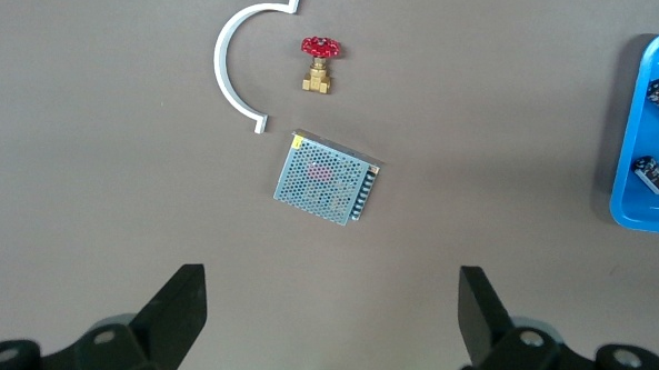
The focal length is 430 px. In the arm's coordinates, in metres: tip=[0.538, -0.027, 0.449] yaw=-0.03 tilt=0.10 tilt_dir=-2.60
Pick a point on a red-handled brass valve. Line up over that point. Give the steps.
Red-handled brass valve: at (319, 47)
Spot straight below the gripper: (378, 125)
Offset right in the picture ≈ -0.073 m
Offset up in the picture ≈ 0.109 m
Picture right, in the arm's axes = (cos(yaw), sin(yaw)) = (cos(-0.03), sin(-0.03)) = (1.000, -0.030)
Picture up, in the arm's axes = (-sin(yaw), cos(yaw)) = (0.030, 1.000)
Move = offset right × picture right + offset up × picture up = -0.073 × (1.000, -0.030) + 0.109 × (0.030, 1.000) = (-0.070, 0.111) m
Target = tip + move = (0.538, -0.027) + (-0.070, 0.111) = (0.468, 0.084) m
Length of the move = √((-0.070)² + 0.111²) = 0.131 m
Lined up before moving (within 0.02 m)? 0.131 ≥ 0.02, so no
